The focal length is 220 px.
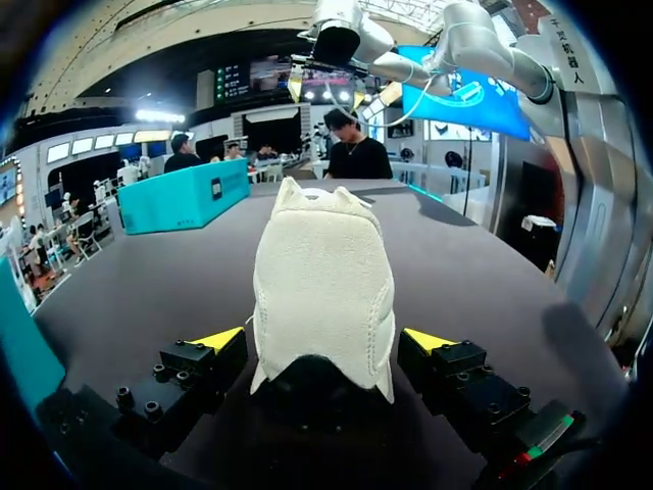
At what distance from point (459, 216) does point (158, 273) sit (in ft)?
2.120

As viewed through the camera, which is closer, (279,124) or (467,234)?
(467,234)

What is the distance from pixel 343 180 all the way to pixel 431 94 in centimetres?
58.0

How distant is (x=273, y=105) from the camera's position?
4531 mm

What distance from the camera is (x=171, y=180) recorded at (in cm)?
37.3

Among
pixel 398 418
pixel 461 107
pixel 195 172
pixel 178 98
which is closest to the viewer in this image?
pixel 398 418

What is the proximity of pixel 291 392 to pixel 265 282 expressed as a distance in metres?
0.043

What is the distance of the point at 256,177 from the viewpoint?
83.65 inches

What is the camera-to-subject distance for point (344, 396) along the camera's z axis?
0.223 ft

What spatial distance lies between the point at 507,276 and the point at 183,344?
0.358 m

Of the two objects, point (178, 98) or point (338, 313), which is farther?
point (178, 98)

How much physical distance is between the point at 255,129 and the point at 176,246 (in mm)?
5444

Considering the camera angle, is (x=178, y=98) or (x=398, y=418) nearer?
(x=398, y=418)

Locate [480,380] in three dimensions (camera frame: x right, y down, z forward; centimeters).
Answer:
(5.3, 4.4, 4.9)

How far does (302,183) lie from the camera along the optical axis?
0.928 m

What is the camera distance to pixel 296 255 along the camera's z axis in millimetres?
71

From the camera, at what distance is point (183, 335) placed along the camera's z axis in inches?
6.29

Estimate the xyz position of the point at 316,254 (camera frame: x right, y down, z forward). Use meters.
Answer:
(-0.002, 0.001, 0.070)

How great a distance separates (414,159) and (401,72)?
4.513 m

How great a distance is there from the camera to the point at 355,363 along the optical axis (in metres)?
0.071

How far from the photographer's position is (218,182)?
49.9cm

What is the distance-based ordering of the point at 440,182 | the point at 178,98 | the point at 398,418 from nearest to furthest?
1. the point at 398,418
2. the point at 440,182
3. the point at 178,98

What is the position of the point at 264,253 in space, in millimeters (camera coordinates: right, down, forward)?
(-22, 1, 77)
